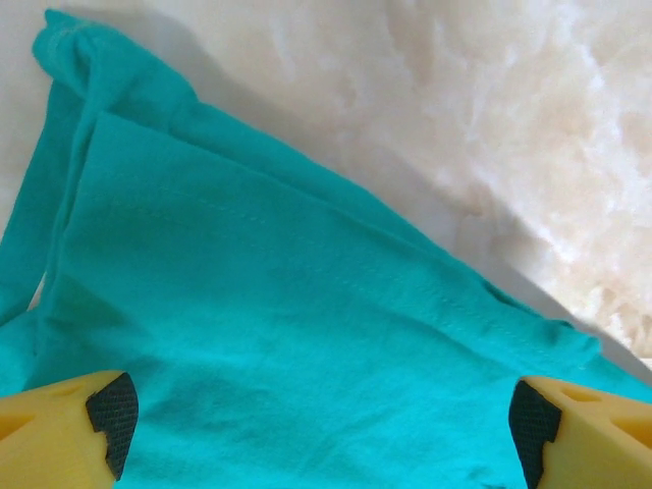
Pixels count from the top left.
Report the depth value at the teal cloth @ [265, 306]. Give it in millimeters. It's about 129 mm away.
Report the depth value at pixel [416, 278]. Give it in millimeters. It's about 142 mm away.
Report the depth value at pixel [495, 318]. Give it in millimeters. It's about 158 mm away.
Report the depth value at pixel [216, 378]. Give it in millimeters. It's about 133 mm away.
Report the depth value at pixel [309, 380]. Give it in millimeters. It's about 144 mm away.
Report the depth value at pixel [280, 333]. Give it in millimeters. It's about 133 mm away.
